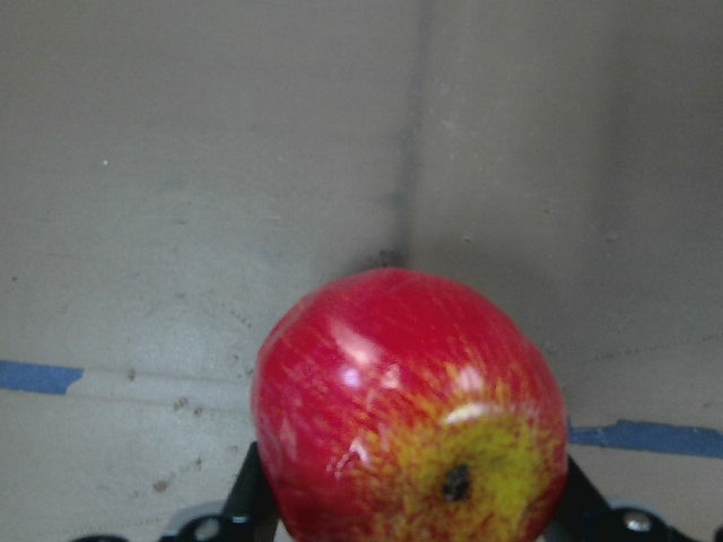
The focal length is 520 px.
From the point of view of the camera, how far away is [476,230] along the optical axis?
171mm

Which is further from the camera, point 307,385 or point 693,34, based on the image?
point 693,34

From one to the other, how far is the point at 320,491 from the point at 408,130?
0.364ft

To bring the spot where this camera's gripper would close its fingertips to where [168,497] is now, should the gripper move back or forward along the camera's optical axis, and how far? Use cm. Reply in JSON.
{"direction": "forward", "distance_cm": 2.4}

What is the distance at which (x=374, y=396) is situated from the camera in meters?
0.112

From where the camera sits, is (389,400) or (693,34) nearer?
(389,400)

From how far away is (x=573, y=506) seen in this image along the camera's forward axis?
111 mm

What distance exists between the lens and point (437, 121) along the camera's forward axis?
16.8 centimetres

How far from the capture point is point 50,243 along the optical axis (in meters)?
0.176

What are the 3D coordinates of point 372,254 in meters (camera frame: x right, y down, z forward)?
(0.001, -0.004, 0.173)

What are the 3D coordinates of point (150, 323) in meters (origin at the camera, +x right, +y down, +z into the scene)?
(-0.074, 0.019, 0.177)

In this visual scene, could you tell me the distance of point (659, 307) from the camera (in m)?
0.171

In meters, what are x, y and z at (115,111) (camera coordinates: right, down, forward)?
(-0.083, -0.051, 0.171)

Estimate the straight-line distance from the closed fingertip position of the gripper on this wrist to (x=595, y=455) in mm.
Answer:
69

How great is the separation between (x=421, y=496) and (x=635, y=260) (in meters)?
0.109

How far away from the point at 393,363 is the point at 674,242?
11.3 centimetres

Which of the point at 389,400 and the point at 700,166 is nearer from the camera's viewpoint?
the point at 389,400

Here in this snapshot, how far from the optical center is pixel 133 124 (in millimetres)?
171

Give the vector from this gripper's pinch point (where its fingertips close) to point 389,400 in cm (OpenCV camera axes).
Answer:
(-0.6, -3.2, -4.8)

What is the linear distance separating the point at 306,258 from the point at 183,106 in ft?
0.208

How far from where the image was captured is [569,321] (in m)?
0.173

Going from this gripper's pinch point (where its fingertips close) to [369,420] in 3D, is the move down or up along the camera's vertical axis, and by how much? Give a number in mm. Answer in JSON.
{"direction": "up", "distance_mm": 28}

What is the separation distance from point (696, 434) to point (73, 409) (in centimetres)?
21.3

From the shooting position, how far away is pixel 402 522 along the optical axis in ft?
0.357
